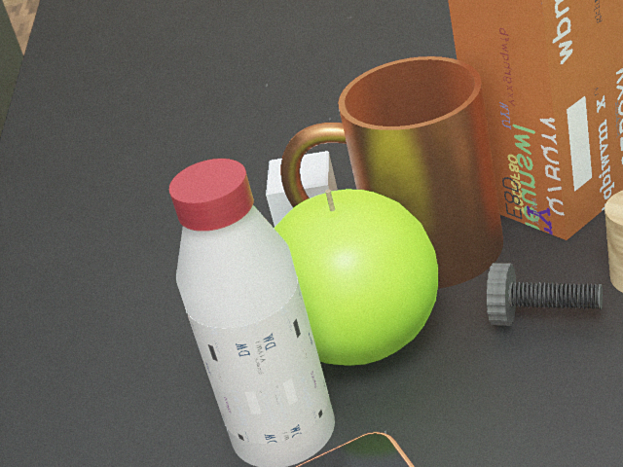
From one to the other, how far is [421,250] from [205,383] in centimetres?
12.4

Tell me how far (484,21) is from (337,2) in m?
0.342

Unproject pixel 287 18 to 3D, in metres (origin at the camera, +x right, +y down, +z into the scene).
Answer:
(-0.018, -0.158, 0.879)

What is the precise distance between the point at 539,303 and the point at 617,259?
4.2 cm

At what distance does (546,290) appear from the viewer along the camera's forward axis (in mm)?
539

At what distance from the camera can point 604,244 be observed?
1.929 feet

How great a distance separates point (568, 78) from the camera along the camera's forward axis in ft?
1.814

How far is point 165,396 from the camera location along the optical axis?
1.846ft

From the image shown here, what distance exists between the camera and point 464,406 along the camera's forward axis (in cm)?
51.7

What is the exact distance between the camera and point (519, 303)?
0.544 meters

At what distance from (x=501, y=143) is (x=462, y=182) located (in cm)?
4.8

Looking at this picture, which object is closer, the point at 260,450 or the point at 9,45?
the point at 260,450

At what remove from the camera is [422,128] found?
0.535m

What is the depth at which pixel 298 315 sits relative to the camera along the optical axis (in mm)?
480

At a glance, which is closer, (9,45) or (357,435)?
(357,435)

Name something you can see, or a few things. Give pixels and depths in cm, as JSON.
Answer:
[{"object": "bottle", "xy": [249, 318], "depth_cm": 46.4}, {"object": "mug", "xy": [419, 156], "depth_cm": 54.3}]

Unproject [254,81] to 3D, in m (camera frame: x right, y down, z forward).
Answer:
(-0.039, -0.103, 0.808)

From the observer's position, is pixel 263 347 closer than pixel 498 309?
Yes
